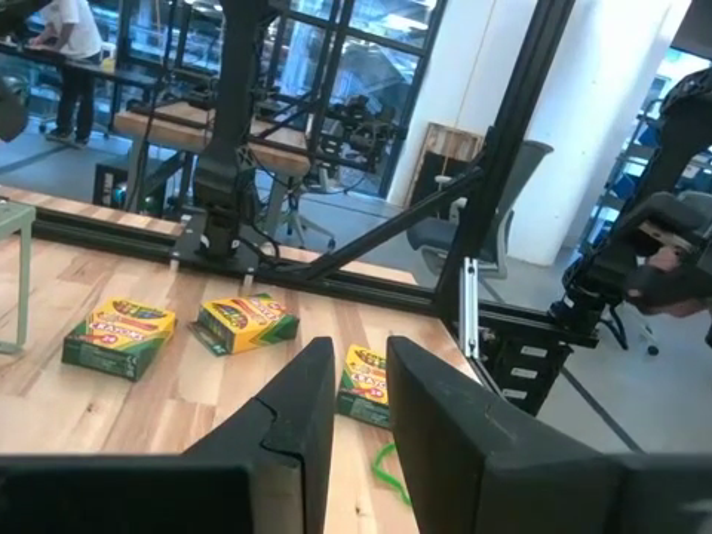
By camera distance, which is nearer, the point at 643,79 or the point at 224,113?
the point at 224,113

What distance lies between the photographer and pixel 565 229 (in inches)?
161.04

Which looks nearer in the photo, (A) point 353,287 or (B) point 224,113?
(B) point 224,113

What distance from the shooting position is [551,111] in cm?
380.6

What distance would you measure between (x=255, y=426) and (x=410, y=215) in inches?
25.85

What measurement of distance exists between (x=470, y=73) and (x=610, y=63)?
1054mm

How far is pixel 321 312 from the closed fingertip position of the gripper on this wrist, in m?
0.566

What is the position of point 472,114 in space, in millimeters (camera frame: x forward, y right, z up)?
(4347, 1021, 1347)

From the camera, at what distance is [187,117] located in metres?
1.957

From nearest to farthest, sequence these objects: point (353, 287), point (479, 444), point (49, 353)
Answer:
point (479, 444) < point (49, 353) < point (353, 287)

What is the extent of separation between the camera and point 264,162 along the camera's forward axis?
184.9 centimetres

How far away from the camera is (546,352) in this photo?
81.5cm

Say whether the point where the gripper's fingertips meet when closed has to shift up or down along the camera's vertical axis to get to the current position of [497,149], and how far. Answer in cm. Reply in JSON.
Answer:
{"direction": "up", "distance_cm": 18.6}

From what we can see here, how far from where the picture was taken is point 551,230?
4.077 m

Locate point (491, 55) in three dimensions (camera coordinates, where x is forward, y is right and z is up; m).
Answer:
(4.203, 1.151, 1.808)

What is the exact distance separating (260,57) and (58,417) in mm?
469

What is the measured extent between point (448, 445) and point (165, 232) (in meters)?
0.788

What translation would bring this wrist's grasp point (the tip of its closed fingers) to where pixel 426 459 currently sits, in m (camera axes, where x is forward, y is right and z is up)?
(-0.031, 0.010, -0.011)

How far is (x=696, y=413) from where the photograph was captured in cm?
275.5

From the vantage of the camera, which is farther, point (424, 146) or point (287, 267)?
point (424, 146)

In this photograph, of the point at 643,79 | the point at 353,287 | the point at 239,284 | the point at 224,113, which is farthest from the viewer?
the point at 643,79

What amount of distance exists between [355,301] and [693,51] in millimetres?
4722

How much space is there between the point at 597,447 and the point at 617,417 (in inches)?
14.40

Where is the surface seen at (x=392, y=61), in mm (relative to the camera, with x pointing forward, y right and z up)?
(4177, 305, 1769)

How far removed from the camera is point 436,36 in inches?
162.06

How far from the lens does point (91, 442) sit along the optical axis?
34.9cm

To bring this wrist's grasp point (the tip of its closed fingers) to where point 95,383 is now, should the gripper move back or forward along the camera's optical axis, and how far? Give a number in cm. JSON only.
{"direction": "forward", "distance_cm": 29.8}
